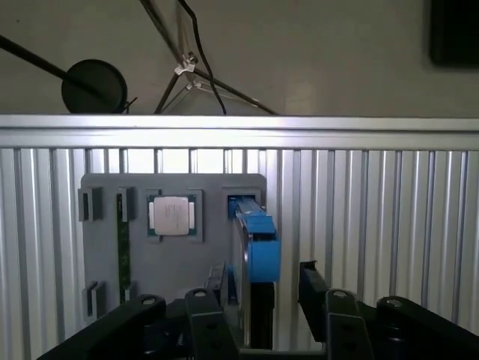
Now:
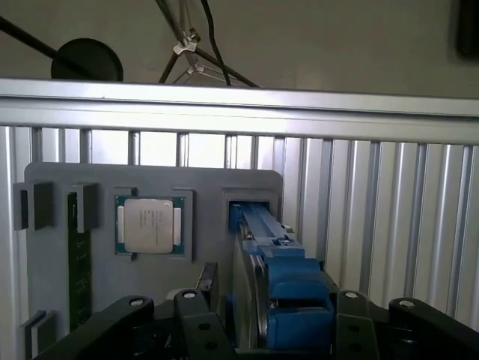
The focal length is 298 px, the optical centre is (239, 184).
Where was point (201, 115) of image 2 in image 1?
[206, 135]
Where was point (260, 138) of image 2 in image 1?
[248, 150]
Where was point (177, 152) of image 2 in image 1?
[189, 162]
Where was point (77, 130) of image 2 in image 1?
[117, 150]
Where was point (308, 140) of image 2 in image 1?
[283, 151]
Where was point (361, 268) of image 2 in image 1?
[326, 243]
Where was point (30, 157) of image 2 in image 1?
[83, 170]
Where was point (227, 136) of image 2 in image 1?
[224, 150]
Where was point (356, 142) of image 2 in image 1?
[318, 151]
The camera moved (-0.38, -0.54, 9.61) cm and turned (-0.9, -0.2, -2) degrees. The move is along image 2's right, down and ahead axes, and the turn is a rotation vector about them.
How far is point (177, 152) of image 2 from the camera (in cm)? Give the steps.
In image 1: (189, 162)
Lens distortion: small
With the camera's turn undone = (189, 162) rotated by (0.9, 0.2, 2) degrees = (191, 156)
Parallax in x = 191 - 177 = 14 px
Pixels from centre = 191 - 239 = -48 px
Depth = (focal length * move right - pixels from centre * move ahead) / parallax = (298 * (-0.38) - (-48) * 9.61) / 14 = (-113.24 - (-461.28)) / 14 = 348.04 / 14 = 24.9 cm
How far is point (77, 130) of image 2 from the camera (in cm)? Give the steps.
In image 1: (117, 150)
Lens distortion: small
With the camera's turn undone = (117, 150) rotated by (0.9, 0.2, 2) degrees = (119, 141)
Parallax in x = 119 - 77 = 42 px
Pixels from centre = 119 - 239 = -120 px
Depth = (focal length * move right - pixels from centre * move ahead) / parallax = (298 * (-0.38) - (-120) * 9.61) / 42 = (-113.24 - (-1153.2)) / 42 = 1039.96 / 42 = 24.8 cm
